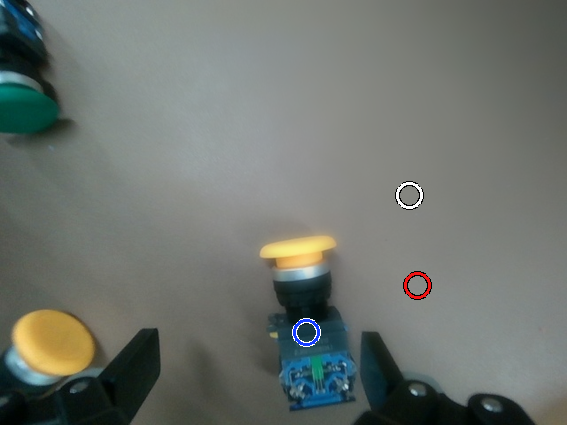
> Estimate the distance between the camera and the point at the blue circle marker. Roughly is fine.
16 centimeters
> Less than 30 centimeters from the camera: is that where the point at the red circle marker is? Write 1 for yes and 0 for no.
1
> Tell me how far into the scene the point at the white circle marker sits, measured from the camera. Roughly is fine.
20 centimeters
